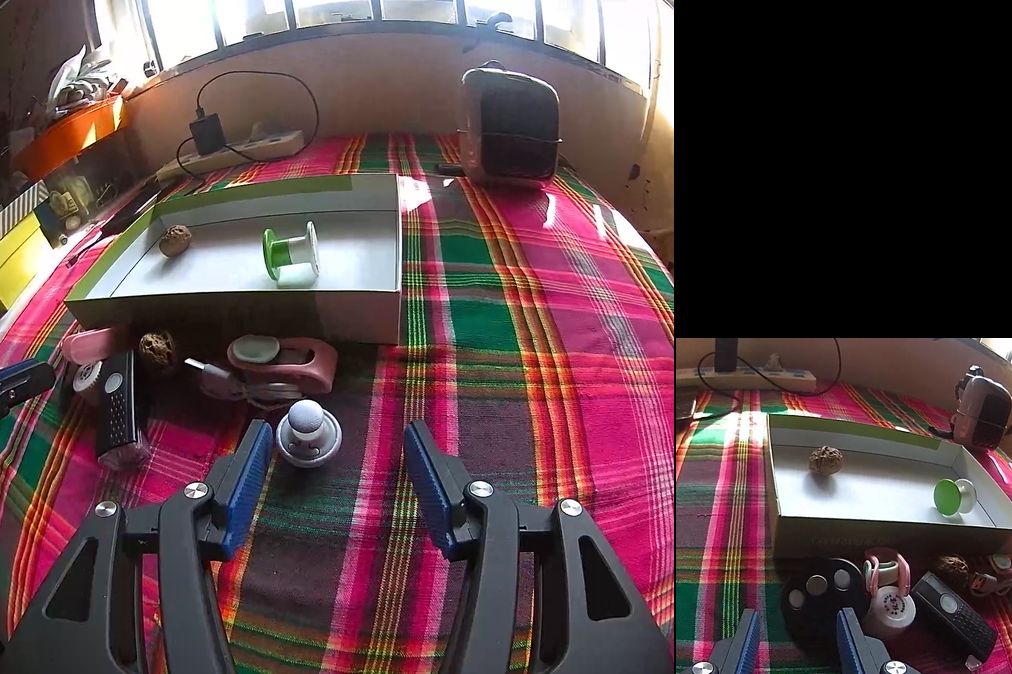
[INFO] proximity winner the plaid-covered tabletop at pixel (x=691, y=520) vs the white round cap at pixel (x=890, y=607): The white round cap.
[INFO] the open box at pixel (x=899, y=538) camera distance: 175 mm.
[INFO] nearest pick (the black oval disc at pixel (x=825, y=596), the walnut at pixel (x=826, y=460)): The black oval disc.
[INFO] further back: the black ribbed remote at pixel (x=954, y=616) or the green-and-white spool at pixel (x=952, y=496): The green-and-white spool.
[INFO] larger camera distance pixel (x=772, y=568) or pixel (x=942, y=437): Pixel (x=942, y=437).
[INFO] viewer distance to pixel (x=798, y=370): 462 mm.
